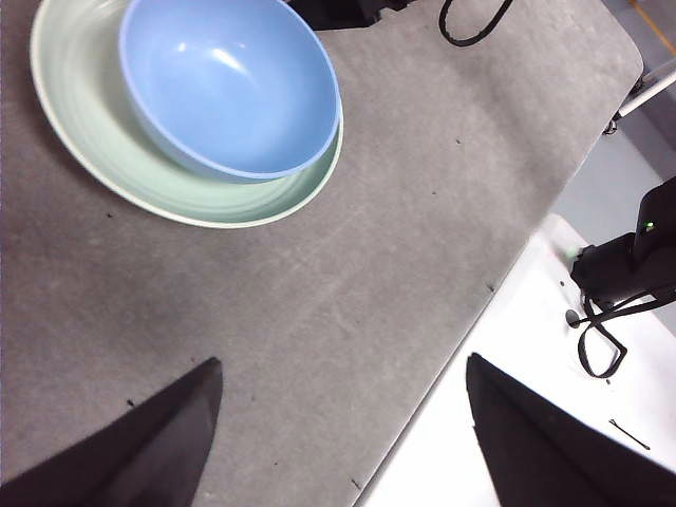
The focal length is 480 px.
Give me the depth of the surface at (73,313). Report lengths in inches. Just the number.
11.4

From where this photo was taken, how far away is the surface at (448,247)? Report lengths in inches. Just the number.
17.8

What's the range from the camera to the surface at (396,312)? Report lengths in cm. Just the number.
40.0

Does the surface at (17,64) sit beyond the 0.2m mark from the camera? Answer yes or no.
yes

